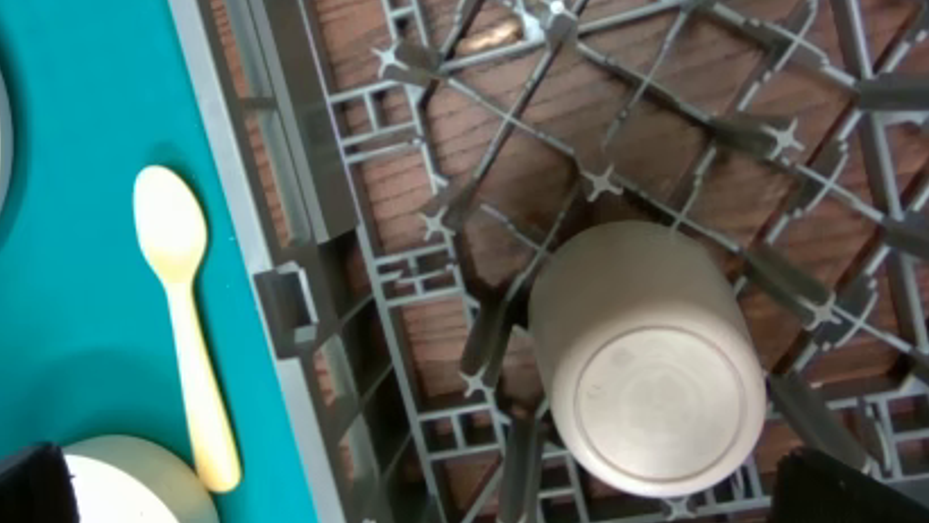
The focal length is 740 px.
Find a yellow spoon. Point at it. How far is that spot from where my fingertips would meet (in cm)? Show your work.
Where the fingertips would meet: pixel (417, 486), depth: about 9.5 cm
Yellow spoon: pixel (171, 229), depth: about 33.6 cm
Ahead = object depth - fingertip depth = 33.6 - 9.5 = 24.1 cm
Right of the fingertips: about -11.3 cm
Down from the fingertips: about -2.9 cm
Total distance = sqrt(ahead^2 + right^2 + down^2) = sqrt(24.1^2 + (-11.3)^2 + (-2.9)^2) = 26.8 cm
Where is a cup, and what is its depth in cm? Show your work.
Pixel: (649, 367)
Edges: (549, 391), (744, 326)
Span in pixels = sqrt((744 - 549)^2 + (391 - 326)^2) = 206 px
Real span: about 5.5 cm
Depth = focal length * real span / span in pixels = 740 * 5.5 / 206 = 19.8 cm
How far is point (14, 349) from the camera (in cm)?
37.5
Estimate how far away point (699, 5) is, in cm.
26.9
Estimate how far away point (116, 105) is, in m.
0.34
